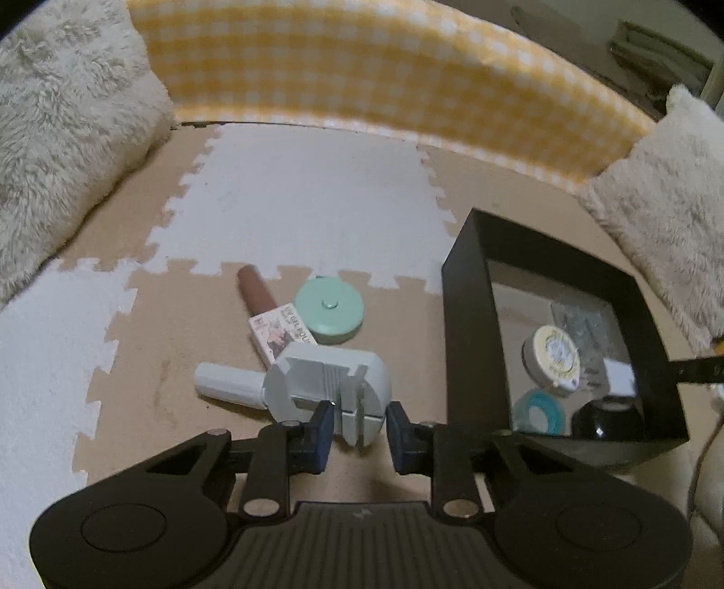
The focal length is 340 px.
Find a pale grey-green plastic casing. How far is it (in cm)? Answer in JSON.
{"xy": [328, 392], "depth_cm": 15.0}
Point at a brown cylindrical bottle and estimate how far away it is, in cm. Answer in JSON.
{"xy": [256, 290], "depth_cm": 21.9}
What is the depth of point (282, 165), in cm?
34.3
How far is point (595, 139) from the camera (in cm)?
39.1
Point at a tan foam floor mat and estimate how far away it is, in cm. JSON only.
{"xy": [181, 345], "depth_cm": 20.2}
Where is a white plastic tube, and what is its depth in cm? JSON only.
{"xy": [229, 390], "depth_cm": 17.4}
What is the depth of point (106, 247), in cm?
23.2
